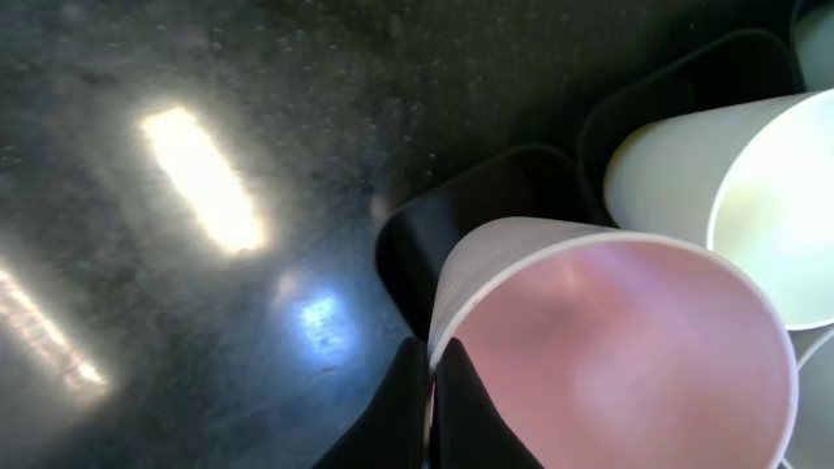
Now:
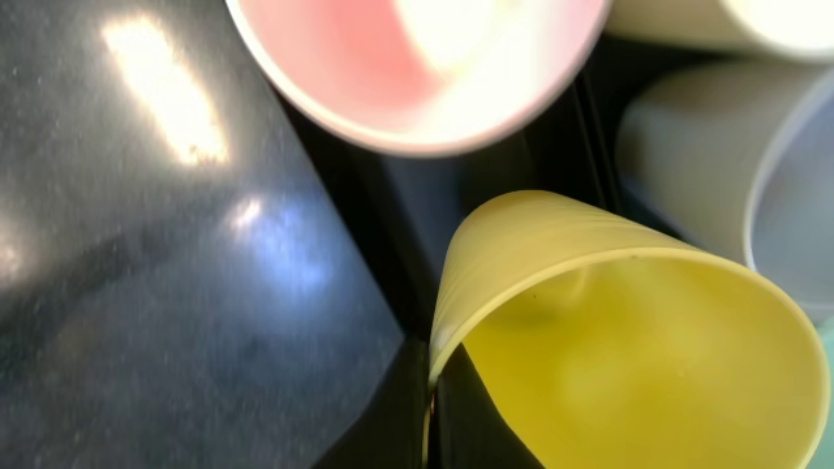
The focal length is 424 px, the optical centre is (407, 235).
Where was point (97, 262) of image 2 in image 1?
[244, 432]
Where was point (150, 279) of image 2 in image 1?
[284, 441]
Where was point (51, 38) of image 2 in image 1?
[221, 277]
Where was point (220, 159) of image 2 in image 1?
[340, 346]
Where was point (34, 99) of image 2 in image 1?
[207, 320]
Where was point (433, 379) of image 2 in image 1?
on the gripper
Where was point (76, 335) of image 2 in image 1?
out of view
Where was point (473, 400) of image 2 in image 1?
on the gripper
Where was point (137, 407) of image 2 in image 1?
out of view
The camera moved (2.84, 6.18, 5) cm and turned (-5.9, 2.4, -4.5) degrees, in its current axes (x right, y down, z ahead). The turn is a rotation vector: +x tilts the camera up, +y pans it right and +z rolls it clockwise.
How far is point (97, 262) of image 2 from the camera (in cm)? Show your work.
In image 1: (244, 432)
Lens distortion: small
Without the rotation = (244, 432) rotated by (5.9, -2.4, 4.5) degrees = (217, 371)
Disparity in x = 217 - 97 = 120 px
Pixels from centre = 217 - 407 = -190 px
Depth = (focal length × move right - pixels from centre × move ahead) / disparity = (424 × 2.84 - (-190) × 5) / 120 = (1204.16 - (-950)) / 120 = 2154.16 / 120 = 18.0 cm
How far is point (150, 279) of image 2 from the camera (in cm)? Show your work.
In image 1: (284, 441)
Lens distortion: small
Without the rotation = (284, 441) rotated by (5.9, -2.4, 4.5) degrees = (256, 381)
Disparity in x = 256 - 150 = 106 px
Pixels from centre = 256 - 407 = -151 px
Depth = (focal length × move right - pixels from centre × move ahead) / disparity = (424 × 2.84 - (-151) × 5) / 106 = (1204.16 - (-755)) / 106 = 1959.16 / 106 = 18.5 cm
